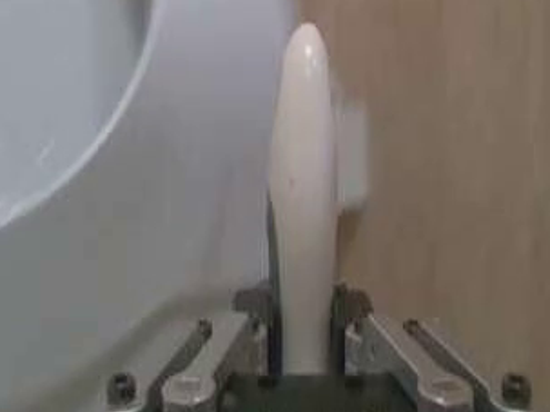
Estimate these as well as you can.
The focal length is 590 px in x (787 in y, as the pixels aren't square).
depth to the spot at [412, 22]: 644 mm
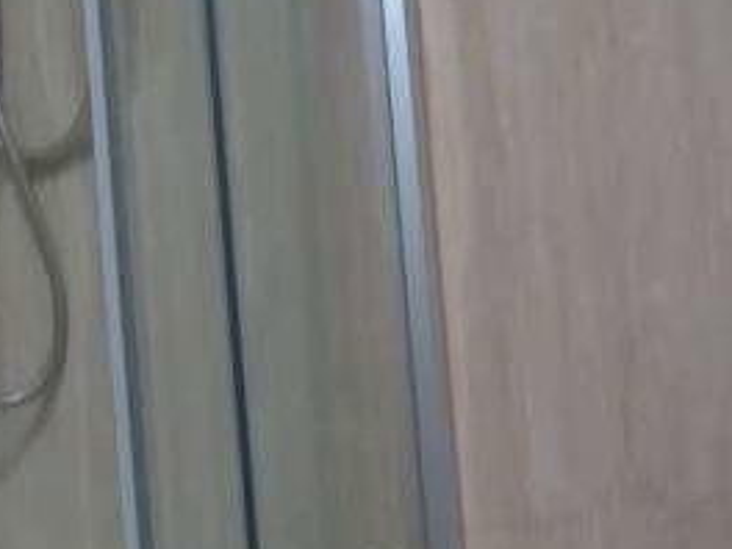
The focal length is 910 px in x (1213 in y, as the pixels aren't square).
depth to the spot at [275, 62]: 715 mm
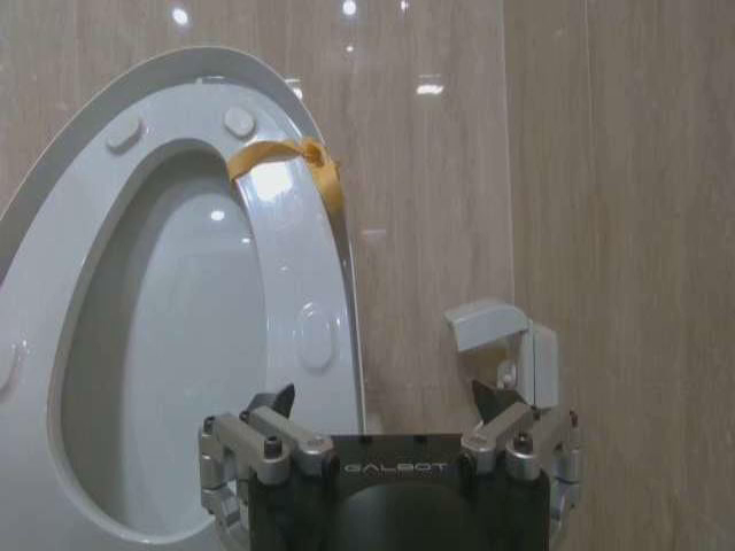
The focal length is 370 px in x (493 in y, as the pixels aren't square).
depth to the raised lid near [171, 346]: 410 mm
